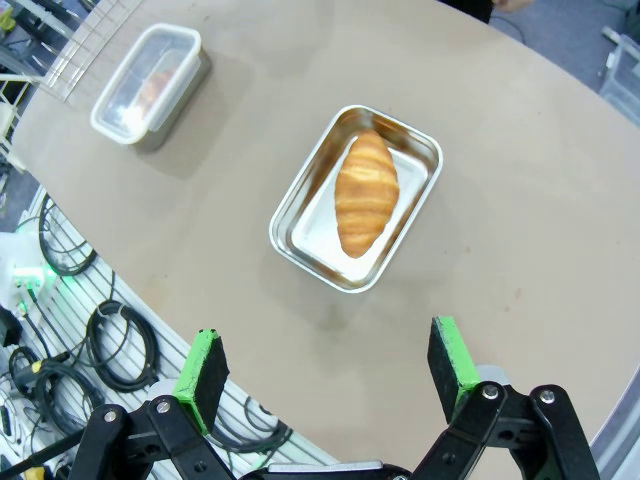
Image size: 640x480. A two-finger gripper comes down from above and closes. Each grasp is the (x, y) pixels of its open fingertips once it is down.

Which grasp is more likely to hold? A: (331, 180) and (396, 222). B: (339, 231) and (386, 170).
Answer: A

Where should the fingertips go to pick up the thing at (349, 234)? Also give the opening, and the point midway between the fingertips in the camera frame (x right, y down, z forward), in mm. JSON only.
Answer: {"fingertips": [[331, 185], [403, 203]], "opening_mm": 84, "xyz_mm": [52, -60, 400]}

